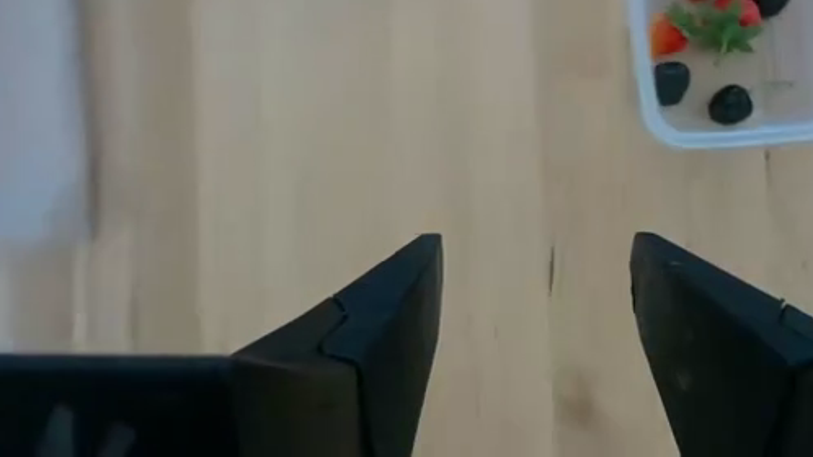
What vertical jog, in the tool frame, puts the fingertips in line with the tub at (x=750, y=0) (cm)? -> up by 4.2 centimetres
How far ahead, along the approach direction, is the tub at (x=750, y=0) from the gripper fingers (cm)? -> ~24.2 centimetres
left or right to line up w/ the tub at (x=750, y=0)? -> right
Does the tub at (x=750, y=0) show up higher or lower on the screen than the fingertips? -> higher
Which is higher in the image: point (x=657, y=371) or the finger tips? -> the finger tips
